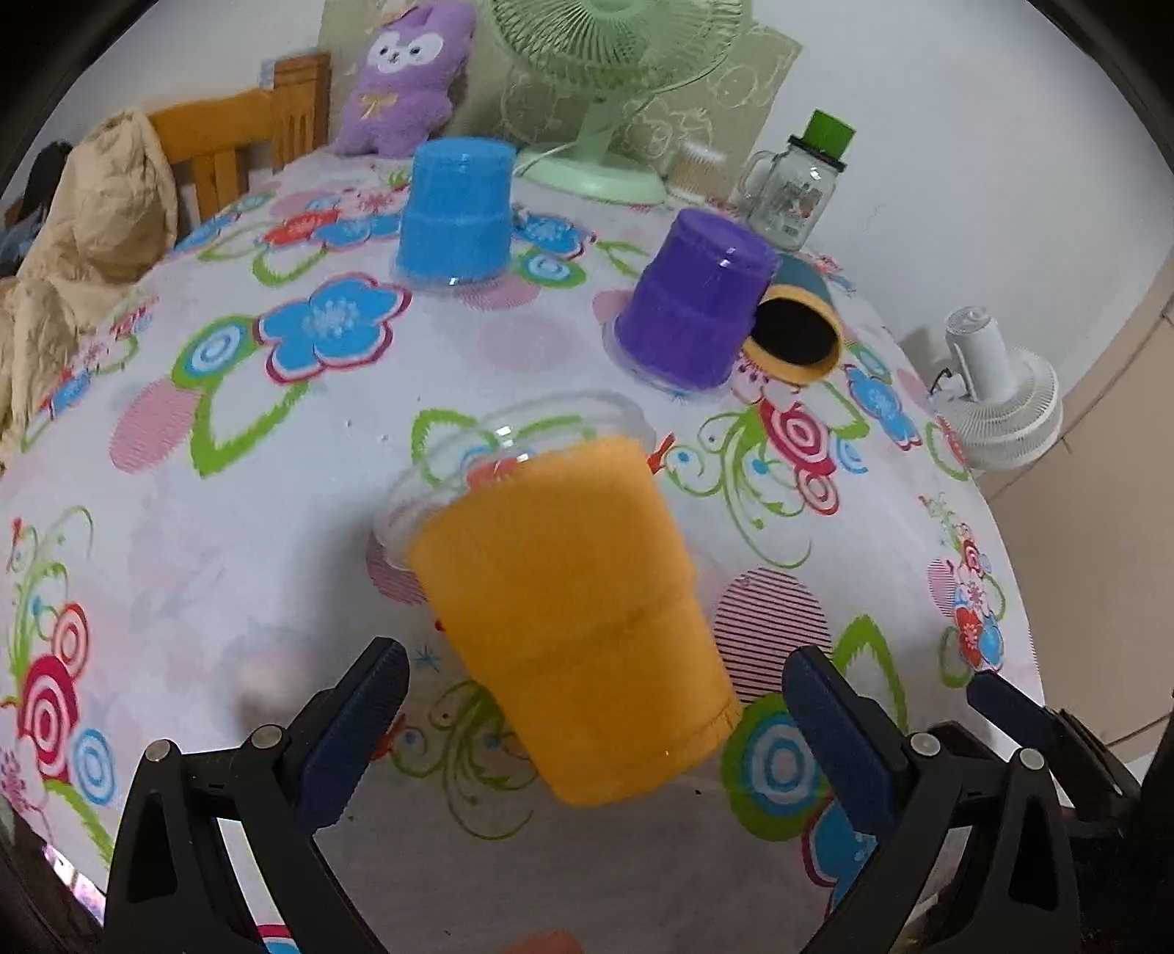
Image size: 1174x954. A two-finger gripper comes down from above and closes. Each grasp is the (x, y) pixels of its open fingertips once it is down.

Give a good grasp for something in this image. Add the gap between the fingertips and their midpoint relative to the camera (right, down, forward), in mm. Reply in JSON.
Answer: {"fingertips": [[420, 735], [696, 545]], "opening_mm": 89, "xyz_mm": [-3, 29, 106]}

